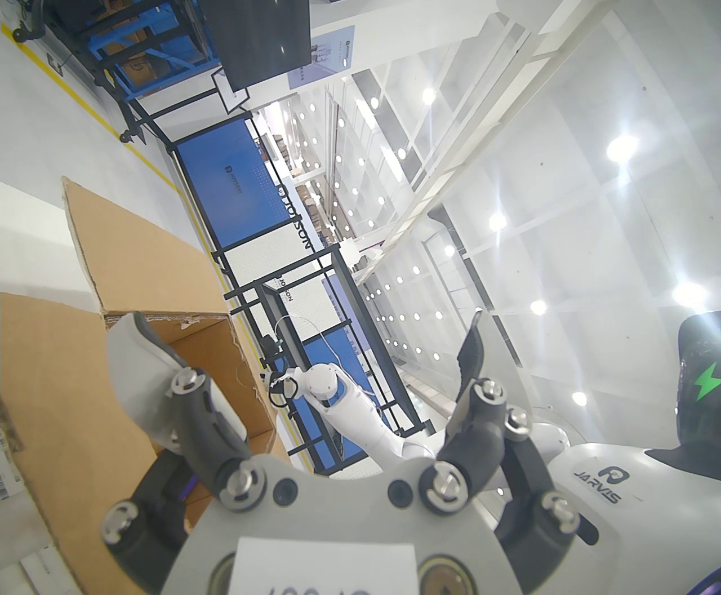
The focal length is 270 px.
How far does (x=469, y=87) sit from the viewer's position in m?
3.97

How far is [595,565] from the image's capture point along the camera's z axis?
0.26 meters

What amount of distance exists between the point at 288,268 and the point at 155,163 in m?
2.68

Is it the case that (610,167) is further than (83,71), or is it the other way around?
(610,167)

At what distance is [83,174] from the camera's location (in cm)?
147.3

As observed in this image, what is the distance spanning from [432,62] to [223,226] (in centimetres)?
408.3

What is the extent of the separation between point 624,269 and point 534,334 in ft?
6.04

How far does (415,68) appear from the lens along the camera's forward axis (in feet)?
13.66

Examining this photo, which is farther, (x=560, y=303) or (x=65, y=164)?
(x=560, y=303)

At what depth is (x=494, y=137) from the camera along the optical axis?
4.26m

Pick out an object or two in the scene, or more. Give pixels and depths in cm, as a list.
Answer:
- ceiling lights (623,146): 299.9 cm

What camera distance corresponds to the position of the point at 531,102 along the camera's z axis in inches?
142.85

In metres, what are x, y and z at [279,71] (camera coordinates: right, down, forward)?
(-0.598, -2.125, 2.384)

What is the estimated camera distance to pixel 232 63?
6.910ft

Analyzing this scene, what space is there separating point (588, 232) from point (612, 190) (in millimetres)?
623

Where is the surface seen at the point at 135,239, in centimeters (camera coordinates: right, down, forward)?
(-22.3, -6.8, 27.9)

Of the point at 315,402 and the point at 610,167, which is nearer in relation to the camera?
the point at 315,402

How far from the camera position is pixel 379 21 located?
106.58 inches
